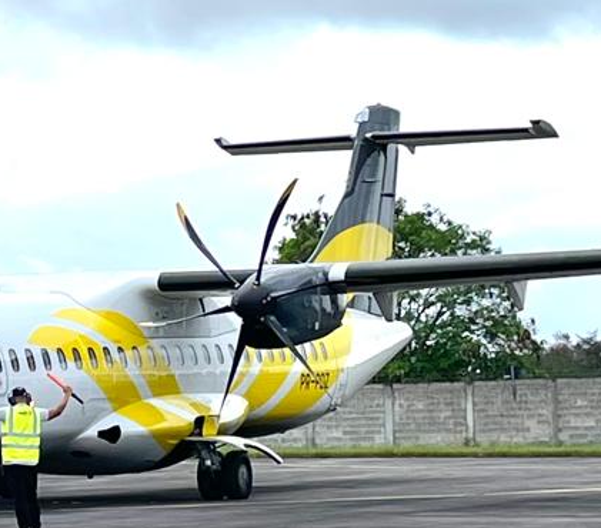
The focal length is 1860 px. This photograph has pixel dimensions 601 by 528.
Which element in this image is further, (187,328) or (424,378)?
(424,378)

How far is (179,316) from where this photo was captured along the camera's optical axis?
106ft

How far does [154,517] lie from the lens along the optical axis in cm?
2575

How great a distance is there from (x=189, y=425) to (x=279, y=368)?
301 cm

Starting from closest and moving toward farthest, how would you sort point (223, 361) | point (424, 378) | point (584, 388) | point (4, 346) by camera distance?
point (4, 346)
point (223, 361)
point (584, 388)
point (424, 378)

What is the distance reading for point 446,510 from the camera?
26.1 m

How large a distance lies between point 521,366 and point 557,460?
33.3m

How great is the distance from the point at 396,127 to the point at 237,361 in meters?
7.93

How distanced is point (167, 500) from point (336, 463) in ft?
56.2

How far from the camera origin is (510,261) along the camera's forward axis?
30217mm

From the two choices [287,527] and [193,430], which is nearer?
[287,527]

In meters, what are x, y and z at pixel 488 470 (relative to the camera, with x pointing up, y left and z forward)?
(-4.41, -4.02, 40.12)

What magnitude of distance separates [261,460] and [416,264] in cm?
2098

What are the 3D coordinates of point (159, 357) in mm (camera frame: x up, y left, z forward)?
(-1575, 2377, 31234)

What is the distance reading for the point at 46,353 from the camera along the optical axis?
93.1 ft

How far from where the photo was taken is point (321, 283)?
30289 mm

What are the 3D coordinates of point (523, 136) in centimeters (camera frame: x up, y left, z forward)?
(232, -403, 3397)

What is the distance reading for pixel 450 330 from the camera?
78.7 m

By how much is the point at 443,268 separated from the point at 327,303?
7.48 feet

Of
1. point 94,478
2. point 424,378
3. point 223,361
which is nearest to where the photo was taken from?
point 223,361

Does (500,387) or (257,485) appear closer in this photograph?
(257,485)

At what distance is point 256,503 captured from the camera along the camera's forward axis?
1161 inches

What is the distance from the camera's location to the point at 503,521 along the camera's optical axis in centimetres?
2343
